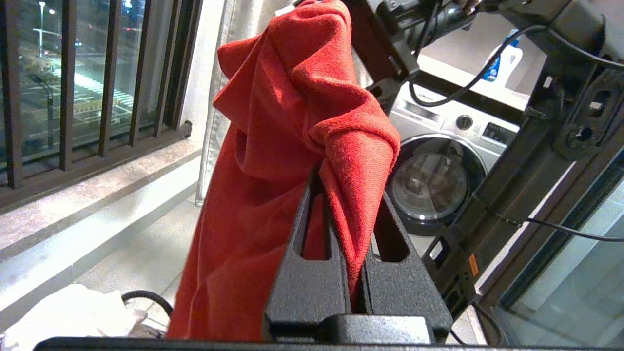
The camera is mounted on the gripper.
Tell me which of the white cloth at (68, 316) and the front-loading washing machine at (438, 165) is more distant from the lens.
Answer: The farther one is the front-loading washing machine.
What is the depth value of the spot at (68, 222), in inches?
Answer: Approximately 31 in.
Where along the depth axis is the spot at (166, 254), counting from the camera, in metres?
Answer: 1.15 m from the camera.
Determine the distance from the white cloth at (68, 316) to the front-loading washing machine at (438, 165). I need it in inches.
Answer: Approximately 55 in.
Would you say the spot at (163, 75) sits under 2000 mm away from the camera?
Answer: Yes.
